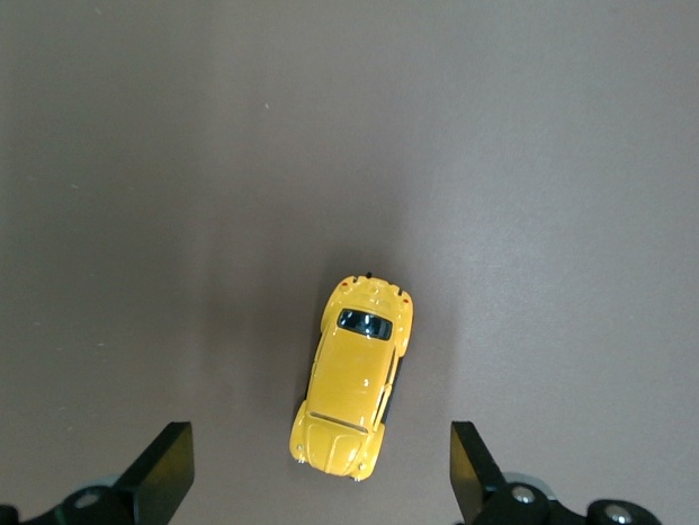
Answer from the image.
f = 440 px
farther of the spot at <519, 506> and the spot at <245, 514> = spot at <245, 514>
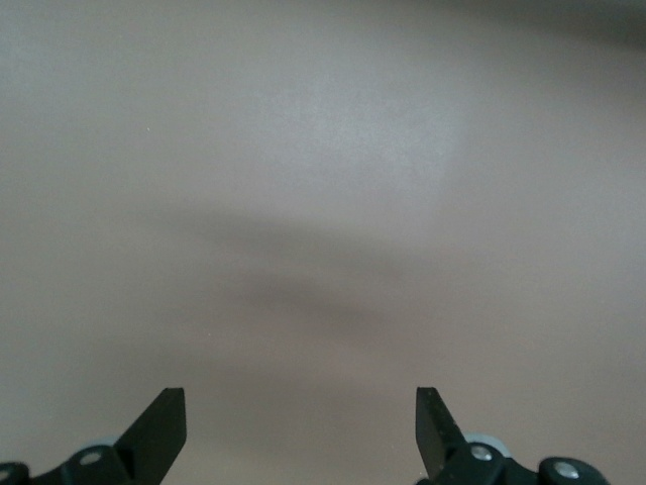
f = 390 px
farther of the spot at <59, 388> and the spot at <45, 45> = spot at <59, 388>
